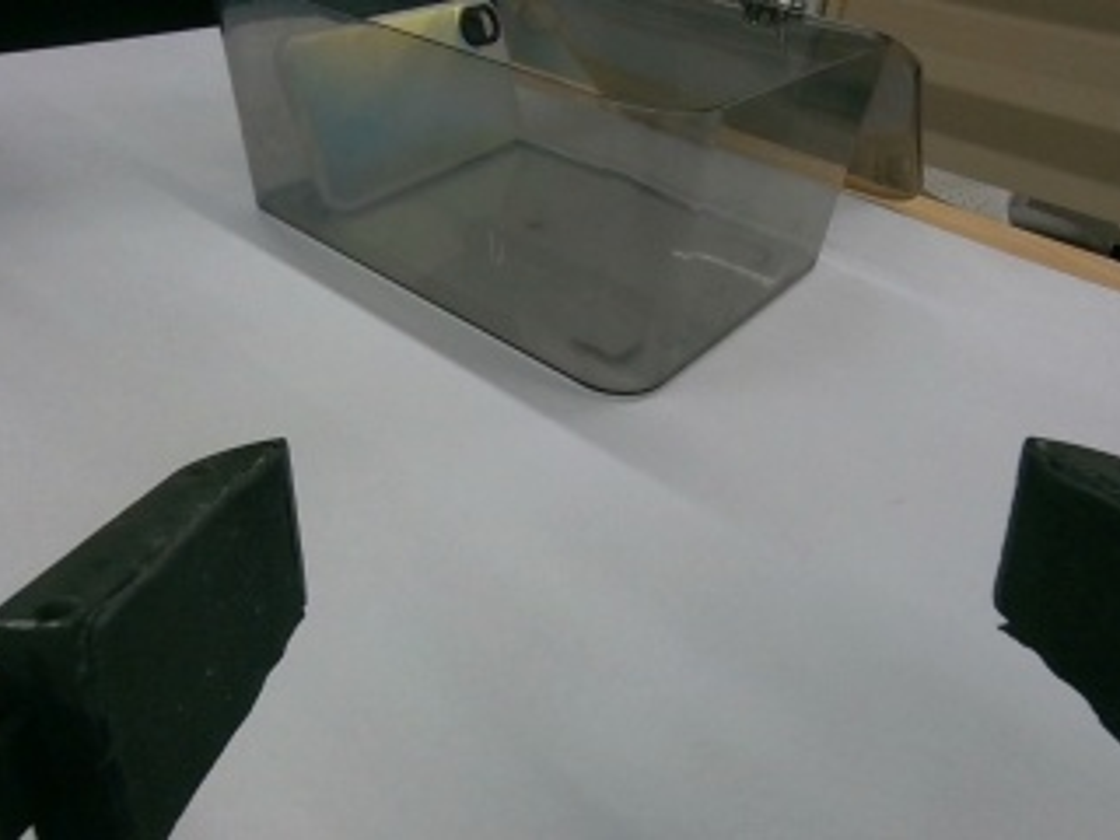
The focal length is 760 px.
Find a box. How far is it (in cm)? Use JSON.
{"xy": [561, 194], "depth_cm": 23.2}
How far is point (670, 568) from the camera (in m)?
0.21
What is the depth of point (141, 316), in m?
0.28
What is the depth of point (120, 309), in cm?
28.0
